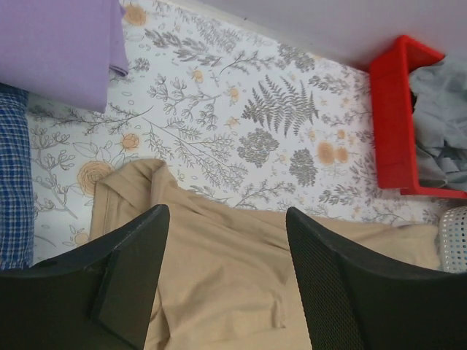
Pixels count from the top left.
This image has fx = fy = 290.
Query: Euclidean distance, fingertips → the fabric seen at x=228, y=294 (centimetres)? Number only.
Result: 25.3
